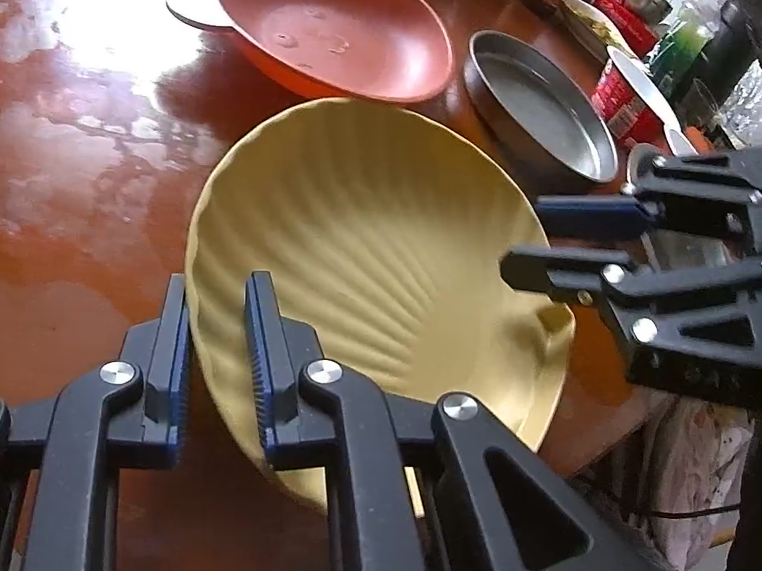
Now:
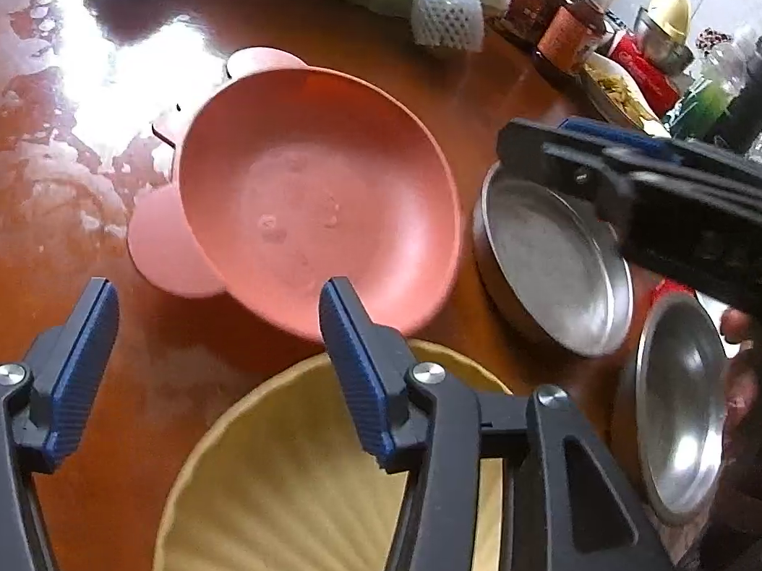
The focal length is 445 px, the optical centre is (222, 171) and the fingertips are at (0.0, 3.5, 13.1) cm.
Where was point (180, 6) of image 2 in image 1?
out of view
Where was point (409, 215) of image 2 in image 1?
[409, 53]
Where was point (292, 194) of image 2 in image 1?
[306, 28]
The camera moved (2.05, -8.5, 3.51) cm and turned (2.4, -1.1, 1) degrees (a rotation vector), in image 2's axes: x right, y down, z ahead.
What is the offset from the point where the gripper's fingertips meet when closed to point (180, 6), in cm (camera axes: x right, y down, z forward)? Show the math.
Match in image 1: out of view, so can't triangulate
Estimated depth ≈ 30.8 cm
Right of the camera ≈ -3.1 cm
Down from the camera ≈ -12.1 cm
Offset = (right, down, depth) - fingertips = (-3.1, -12.1, 30.8) - (0.0, 3.5, 13.1) = (-3.1, -15.6, 17.7) cm
Between the fingers? no
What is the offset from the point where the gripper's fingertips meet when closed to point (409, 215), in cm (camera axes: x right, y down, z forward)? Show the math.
Match in image 1: (409, 53)
Lens distortion: too large to triangulate
Estimated depth ≈ 20.5 cm
Right of the camera ≈ 9.2 cm
Down from the camera ≈ 2.1 cm
Offset = (right, down, depth) - fingertips = (9.2, 2.1, 20.5) - (0.0, 3.5, 13.1) = (9.2, -1.4, 7.4) cm
Between the fingers? no
